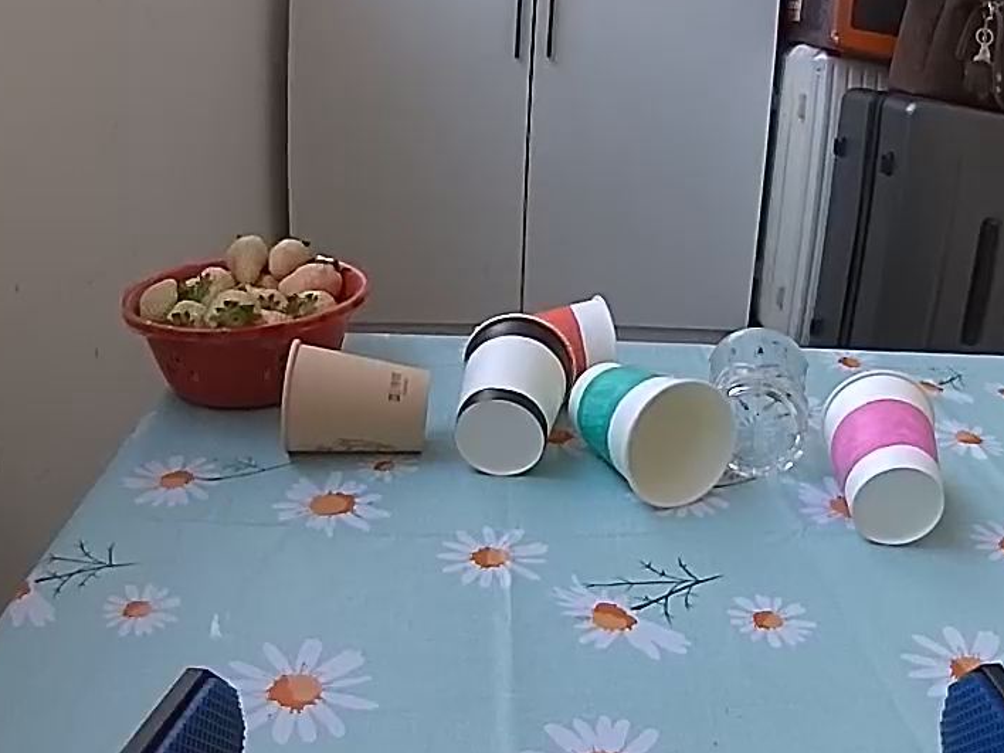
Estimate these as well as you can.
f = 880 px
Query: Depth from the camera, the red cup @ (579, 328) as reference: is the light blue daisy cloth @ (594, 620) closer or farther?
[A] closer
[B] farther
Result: A
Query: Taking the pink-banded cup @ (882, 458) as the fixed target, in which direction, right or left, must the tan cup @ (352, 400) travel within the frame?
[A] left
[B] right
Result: B
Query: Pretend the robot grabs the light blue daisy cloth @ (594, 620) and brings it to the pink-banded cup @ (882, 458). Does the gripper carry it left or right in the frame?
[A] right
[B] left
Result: A
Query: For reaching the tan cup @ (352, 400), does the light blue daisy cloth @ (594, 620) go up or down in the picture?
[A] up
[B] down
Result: A
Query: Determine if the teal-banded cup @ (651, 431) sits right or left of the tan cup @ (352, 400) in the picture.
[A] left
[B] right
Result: B
